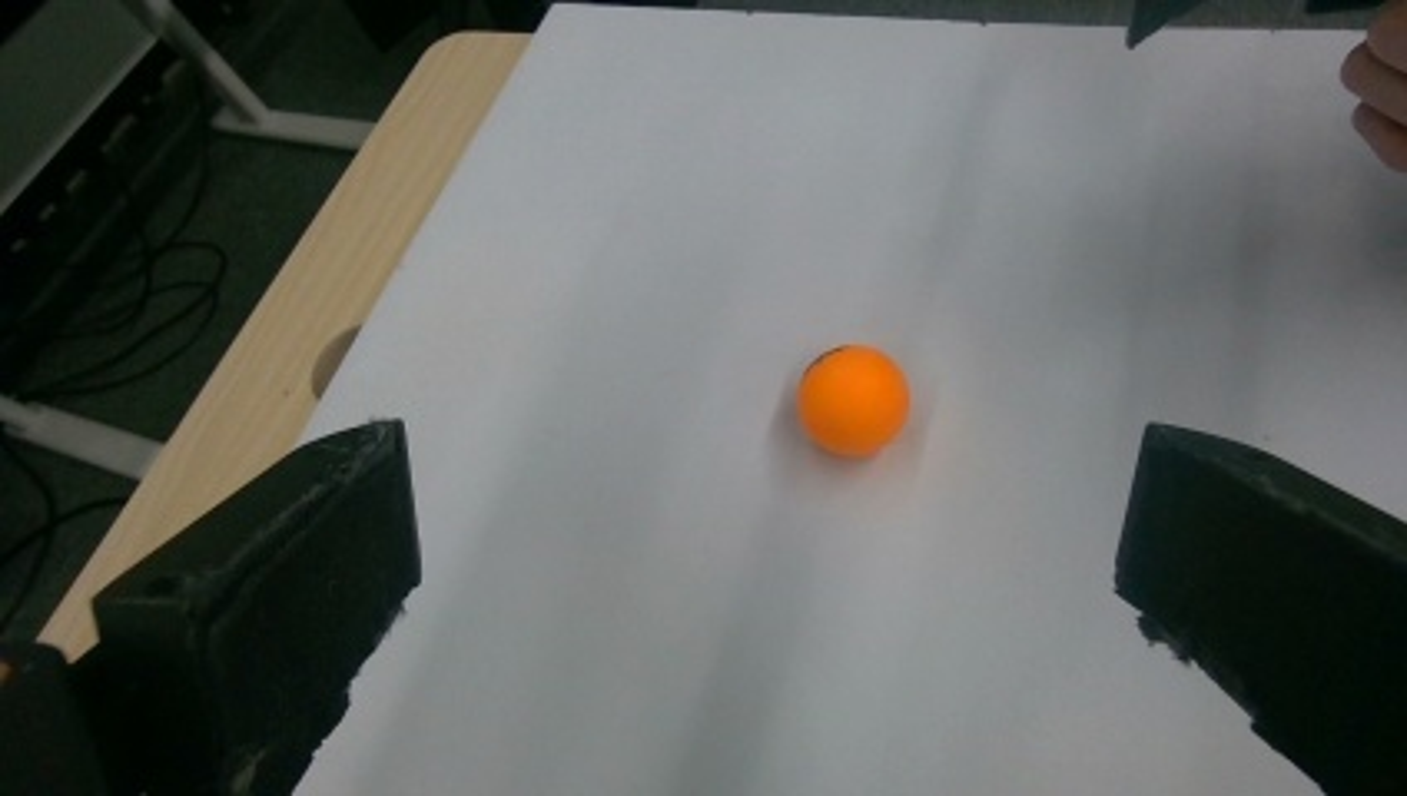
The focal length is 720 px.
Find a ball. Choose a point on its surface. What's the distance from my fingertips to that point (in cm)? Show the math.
Where the fingertips would meet: pixel (764, 445), depth ≈ 11.4 cm
Ball: pixel (854, 399), depth ≈ 24.7 cm
Forward = object depth − fingertip depth = 24.7 − 11.4 = 13.3 cm
Right of the fingertips ≈ 4.2 cm
Down from the fingertips ≈ -0.7 cm
Distance = √(forward² + right² + down²) = √(13.3² + 4.2² + (-0.7)²) = 14.0 cm
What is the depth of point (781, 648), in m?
0.251
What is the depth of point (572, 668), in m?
0.262
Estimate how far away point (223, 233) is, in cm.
142.6
